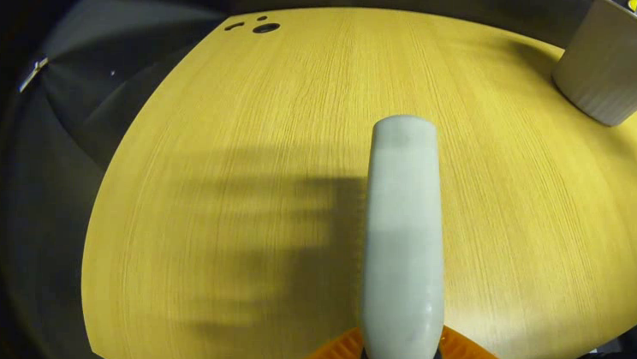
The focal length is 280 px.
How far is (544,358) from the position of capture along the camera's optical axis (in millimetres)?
124

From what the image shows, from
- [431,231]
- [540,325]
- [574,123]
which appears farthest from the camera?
[574,123]

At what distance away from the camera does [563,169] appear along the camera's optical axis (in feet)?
0.765

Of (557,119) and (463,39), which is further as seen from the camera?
(463,39)

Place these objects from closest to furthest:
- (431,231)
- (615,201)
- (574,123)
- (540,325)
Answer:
1. (431,231)
2. (540,325)
3. (615,201)
4. (574,123)

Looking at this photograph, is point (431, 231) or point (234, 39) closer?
point (431, 231)

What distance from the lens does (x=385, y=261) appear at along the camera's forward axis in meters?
0.102

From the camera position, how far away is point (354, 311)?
0.182 meters

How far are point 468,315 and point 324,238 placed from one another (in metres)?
0.139

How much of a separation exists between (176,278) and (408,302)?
0.211 m

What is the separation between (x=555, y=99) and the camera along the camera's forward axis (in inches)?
12.24

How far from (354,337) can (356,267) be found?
0.092 metres

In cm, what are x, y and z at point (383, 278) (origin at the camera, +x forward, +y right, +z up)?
(9.9, 2.4, -4.4)

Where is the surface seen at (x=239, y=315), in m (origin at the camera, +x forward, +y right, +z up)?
(0.189, -0.071, -0.118)

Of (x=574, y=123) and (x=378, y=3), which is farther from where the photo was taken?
(x=378, y=3)

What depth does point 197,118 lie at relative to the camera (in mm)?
328

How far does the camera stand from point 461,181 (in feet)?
0.780

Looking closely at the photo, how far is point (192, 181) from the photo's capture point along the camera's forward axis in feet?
0.885

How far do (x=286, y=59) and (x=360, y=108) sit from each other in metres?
0.175

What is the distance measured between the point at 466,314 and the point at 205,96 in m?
0.422

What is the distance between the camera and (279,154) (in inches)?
10.86

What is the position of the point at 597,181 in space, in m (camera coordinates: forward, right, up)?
(0.217, 0.353, 0.009)

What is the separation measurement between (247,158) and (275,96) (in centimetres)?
10.8
